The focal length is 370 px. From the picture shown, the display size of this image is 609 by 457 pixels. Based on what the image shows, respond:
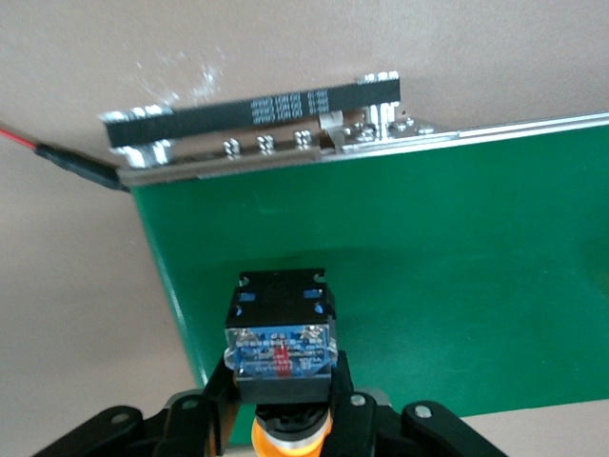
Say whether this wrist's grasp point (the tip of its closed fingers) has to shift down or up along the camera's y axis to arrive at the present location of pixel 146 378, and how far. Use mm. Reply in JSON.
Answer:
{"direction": "down", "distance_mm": 44}

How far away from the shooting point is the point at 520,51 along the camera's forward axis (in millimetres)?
194

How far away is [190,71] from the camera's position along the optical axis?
19.0 centimetres

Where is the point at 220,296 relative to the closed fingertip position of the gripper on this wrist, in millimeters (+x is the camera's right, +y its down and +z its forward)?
(-29, -33, 3)

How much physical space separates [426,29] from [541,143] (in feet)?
0.287

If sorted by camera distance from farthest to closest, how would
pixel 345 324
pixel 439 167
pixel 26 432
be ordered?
pixel 26 432
pixel 345 324
pixel 439 167

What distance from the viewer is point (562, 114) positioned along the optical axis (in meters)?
0.208

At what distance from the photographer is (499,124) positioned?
206 mm

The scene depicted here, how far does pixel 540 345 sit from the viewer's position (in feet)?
0.590

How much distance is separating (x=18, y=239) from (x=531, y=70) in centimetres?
31.1

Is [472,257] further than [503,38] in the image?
No

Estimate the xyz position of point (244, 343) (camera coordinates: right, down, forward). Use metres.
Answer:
(-0.021, 0.036, 0.120)

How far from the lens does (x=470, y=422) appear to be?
0.963 ft

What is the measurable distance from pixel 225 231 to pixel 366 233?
5.9cm

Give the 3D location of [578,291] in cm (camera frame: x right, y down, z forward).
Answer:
(12.6, 2.8, 17.0)

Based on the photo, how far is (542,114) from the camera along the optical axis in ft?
0.681

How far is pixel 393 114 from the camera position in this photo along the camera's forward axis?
170mm

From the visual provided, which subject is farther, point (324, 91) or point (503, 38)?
point (503, 38)

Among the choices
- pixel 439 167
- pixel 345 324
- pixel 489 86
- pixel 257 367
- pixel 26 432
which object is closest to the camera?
pixel 257 367

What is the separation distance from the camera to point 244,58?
0.189 m

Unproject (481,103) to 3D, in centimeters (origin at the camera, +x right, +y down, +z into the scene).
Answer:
(9.7, -7.2, 20.3)

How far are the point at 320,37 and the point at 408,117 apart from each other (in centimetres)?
6.4

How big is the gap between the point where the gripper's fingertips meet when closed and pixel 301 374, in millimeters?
45

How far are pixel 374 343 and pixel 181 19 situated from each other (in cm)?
18.5

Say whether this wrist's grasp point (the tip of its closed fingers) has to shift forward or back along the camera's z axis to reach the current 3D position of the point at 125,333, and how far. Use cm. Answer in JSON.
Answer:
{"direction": "forward", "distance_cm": 8.6}

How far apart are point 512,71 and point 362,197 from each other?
124 mm

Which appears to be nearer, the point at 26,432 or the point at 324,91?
the point at 324,91
